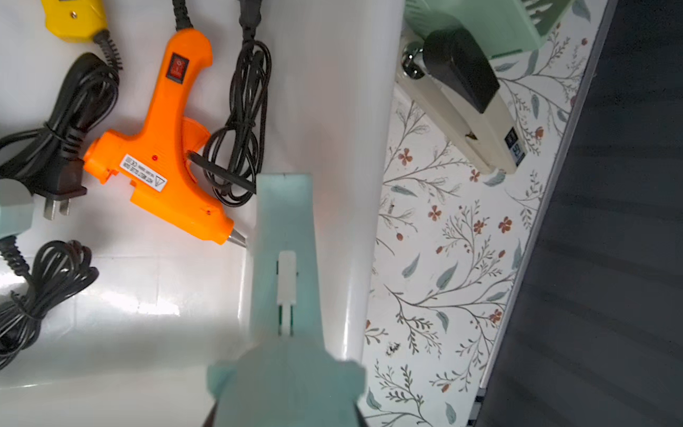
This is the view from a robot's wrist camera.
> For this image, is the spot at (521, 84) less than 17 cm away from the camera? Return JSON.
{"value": false}
